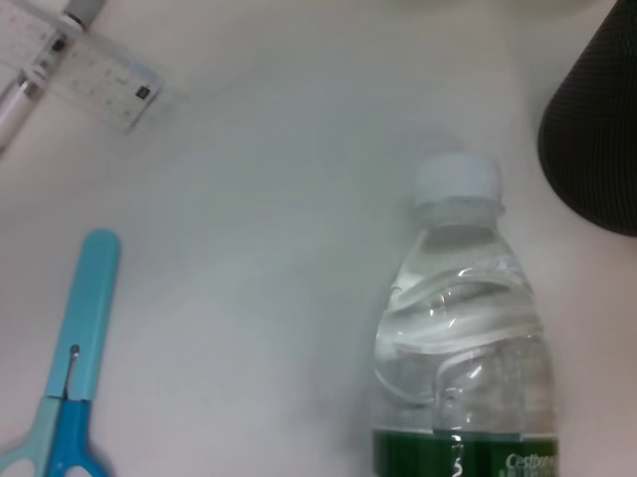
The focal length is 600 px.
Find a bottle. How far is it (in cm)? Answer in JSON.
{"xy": [463, 390], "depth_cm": 19.0}
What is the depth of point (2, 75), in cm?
27.8
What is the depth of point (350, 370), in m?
0.235
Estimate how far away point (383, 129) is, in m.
0.261
